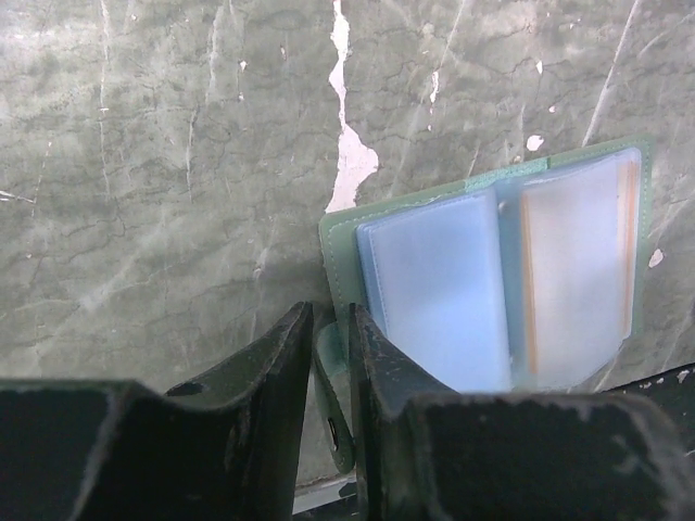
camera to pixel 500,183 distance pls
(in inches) 6.5 inches.
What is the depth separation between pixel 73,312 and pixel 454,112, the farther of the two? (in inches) 1.1 inches.
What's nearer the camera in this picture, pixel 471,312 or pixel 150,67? Pixel 150,67.
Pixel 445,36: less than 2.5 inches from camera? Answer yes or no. No.
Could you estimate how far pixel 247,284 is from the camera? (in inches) 5.8 inches.
